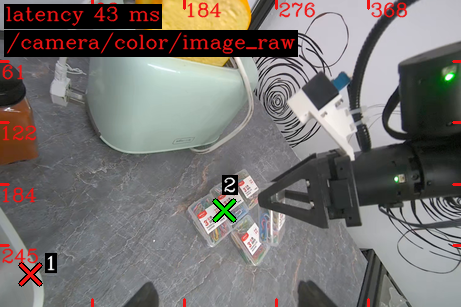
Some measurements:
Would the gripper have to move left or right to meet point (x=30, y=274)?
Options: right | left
left
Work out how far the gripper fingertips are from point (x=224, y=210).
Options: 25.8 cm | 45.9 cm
25.8 cm
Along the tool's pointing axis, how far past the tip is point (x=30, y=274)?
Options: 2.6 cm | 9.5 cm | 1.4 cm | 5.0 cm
5.0 cm
